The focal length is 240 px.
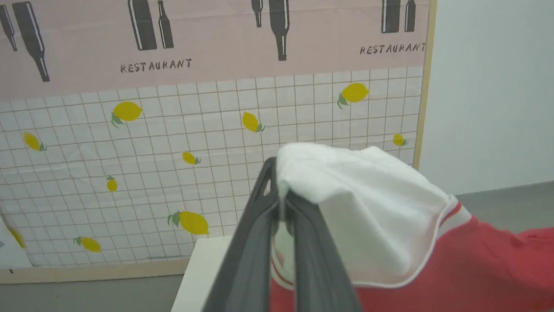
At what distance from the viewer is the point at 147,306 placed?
2.282ft

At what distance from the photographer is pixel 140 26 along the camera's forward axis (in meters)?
0.519

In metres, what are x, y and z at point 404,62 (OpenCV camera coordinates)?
(0.329, -0.242, 0.603)

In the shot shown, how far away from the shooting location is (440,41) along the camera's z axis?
0.739m

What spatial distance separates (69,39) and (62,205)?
465 millimetres

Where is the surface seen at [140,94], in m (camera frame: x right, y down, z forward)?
(-0.336, -0.153, 0.573)

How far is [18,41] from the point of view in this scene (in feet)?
1.639

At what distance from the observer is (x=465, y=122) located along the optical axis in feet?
2.809

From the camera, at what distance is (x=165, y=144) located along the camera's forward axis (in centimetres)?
62.5

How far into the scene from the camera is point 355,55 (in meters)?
0.587

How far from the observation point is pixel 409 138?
2.220ft

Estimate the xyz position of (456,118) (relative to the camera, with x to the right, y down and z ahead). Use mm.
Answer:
(645, -134, 848)

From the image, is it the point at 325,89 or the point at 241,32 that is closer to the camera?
the point at 241,32

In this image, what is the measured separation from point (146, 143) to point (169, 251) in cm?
36.1

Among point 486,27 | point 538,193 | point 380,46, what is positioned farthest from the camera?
point 538,193

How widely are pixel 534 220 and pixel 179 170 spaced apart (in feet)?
4.282

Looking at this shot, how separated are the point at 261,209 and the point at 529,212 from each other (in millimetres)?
1358

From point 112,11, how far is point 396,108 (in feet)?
2.406

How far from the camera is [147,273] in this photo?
77.8cm

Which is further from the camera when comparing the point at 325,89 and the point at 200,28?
the point at 325,89

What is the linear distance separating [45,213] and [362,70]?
3.226ft

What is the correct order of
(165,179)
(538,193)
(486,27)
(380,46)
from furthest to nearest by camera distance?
(538,193)
(486,27)
(165,179)
(380,46)

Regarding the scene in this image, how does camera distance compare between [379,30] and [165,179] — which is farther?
[165,179]
